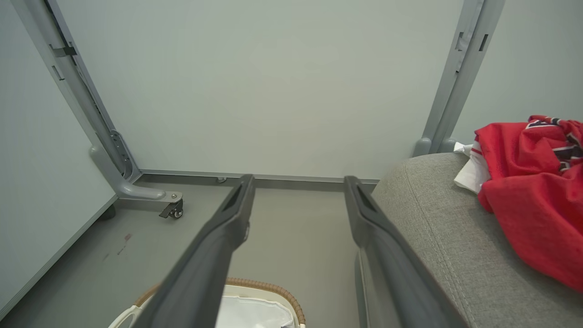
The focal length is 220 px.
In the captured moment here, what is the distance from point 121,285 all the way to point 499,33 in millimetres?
1081

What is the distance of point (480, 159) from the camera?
27.8cm

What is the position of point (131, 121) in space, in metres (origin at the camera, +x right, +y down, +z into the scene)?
(-0.511, -0.133, 0.699)

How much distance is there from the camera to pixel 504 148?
0.795ft

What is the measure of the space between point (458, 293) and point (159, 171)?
88.9 cm

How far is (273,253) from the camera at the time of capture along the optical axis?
0.609 metres

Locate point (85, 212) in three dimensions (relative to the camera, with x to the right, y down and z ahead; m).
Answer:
(-0.575, 0.136, 0.602)

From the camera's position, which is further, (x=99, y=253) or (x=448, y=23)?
(x=99, y=253)

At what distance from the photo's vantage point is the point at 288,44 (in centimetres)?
53.1

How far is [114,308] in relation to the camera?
506mm

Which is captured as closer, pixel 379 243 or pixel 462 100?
pixel 379 243

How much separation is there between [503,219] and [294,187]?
64.8cm

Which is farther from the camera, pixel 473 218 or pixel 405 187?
pixel 405 187

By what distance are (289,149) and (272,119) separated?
0.367 feet

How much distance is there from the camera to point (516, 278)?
7.59 inches

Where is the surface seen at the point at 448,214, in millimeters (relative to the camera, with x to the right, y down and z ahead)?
(194, 63, 269)

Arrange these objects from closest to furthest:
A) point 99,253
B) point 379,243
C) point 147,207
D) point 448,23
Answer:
1. point 379,243
2. point 448,23
3. point 99,253
4. point 147,207

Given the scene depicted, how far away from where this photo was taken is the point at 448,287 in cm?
21.6

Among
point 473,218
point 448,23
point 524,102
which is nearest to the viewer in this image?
point 473,218

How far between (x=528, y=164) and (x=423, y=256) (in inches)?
5.63

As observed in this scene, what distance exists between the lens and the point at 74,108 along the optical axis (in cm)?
55.5

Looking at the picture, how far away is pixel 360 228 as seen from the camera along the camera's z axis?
0.085m

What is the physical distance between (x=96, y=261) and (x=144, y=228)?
14.3 cm
